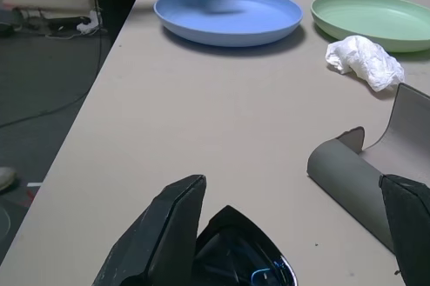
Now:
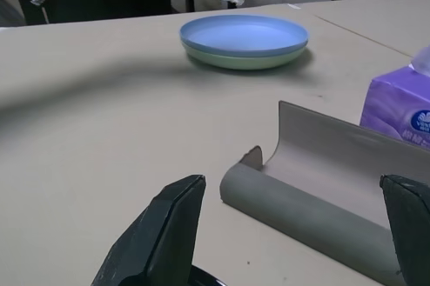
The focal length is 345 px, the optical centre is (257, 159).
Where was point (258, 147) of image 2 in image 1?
[361, 128]
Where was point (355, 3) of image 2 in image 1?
out of view
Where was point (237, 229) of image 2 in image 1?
[315, 208]
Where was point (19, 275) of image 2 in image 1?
[108, 189]
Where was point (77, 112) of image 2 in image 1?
[195, 61]
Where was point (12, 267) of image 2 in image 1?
[104, 181]
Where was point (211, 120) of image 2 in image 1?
[319, 93]
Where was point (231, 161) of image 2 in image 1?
[329, 138]
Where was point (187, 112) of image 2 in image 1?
[297, 81]
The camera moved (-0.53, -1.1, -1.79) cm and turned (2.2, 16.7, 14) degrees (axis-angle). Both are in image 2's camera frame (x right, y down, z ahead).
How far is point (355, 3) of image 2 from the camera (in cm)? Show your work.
In image 1: out of view, so can't triangulate
Depth ≈ 87.3 cm
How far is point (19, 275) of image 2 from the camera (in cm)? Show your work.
In image 1: (108, 189)
Lens distortion: too large to triangulate
Depth ≈ 20.0 cm
